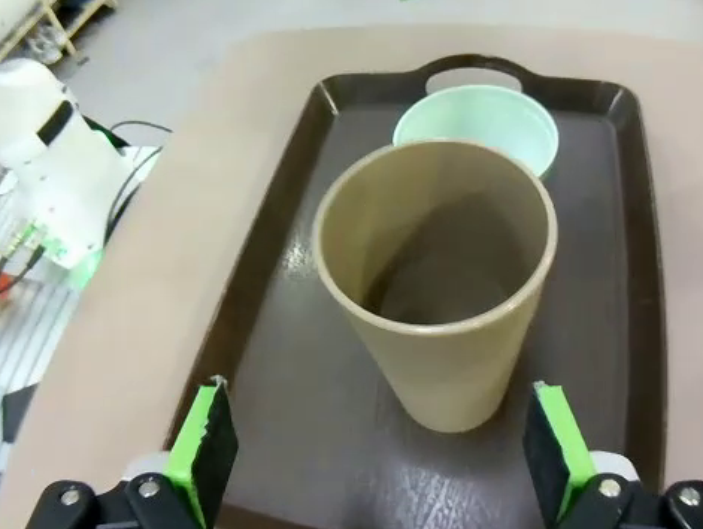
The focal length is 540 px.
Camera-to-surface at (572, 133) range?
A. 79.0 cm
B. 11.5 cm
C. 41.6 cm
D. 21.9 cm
C
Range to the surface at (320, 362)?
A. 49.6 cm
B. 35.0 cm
B
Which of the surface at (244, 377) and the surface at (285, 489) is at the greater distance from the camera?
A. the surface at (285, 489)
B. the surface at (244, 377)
B
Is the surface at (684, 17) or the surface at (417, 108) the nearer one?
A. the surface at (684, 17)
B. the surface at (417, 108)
B
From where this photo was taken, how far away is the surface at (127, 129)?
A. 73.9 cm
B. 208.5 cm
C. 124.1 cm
B
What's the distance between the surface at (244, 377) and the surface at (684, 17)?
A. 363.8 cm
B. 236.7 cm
B
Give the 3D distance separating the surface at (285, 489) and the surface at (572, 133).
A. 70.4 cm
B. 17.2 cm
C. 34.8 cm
C
